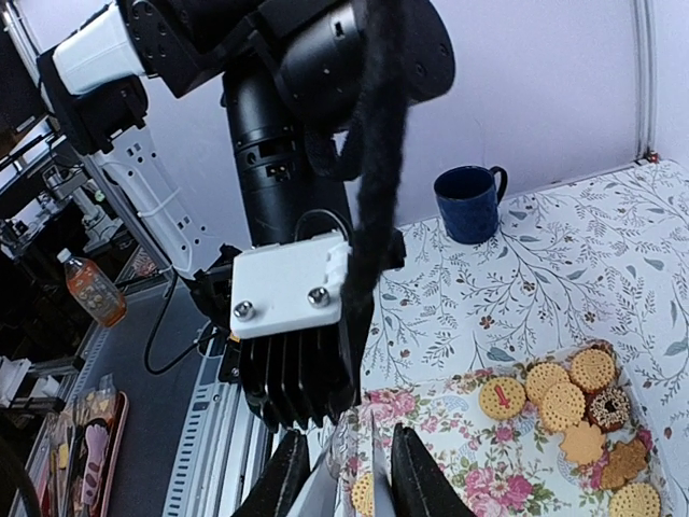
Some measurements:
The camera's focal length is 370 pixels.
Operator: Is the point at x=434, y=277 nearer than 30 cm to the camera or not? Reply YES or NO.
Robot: NO
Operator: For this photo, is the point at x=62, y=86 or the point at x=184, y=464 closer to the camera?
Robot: Out of the point at x=62, y=86 and the point at x=184, y=464, closest to the camera is the point at x=62, y=86.
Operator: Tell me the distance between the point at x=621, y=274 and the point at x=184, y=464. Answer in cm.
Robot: Measured in 3D, the distance from the point at x=621, y=274 to the point at x=184, y=464 is 60.9 cm.
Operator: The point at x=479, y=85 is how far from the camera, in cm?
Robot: The point at x=479, y=85 lies at roughly 51.2 cm from the camera.
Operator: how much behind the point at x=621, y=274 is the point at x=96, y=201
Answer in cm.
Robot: Along the depth axis, the point at x=96, y=201 lies beyond the point at x=621, y=274 by 68.5 cm.
